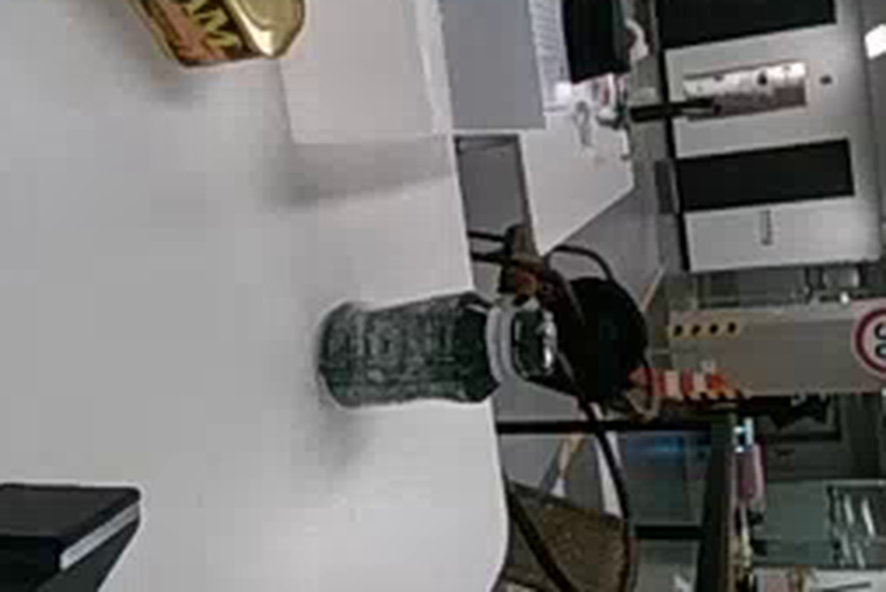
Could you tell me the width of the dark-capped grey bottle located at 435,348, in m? 0.055 metres
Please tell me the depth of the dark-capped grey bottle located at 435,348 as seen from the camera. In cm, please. 42.6 centimetres
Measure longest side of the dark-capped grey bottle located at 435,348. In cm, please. 13.8 centimetres
